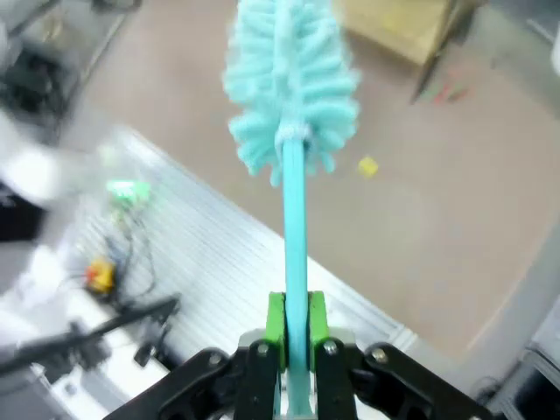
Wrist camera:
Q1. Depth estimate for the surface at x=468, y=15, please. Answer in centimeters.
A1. 52.4 cm

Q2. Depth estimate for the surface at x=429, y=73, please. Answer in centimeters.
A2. 55.6 cm

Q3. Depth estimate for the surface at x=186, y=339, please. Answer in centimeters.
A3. 84.9 cm

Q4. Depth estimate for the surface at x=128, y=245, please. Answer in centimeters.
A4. 87.9 cm

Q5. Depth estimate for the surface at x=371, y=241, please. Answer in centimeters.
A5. 59.3 cm

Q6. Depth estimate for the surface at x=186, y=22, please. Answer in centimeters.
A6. 67.8 cm

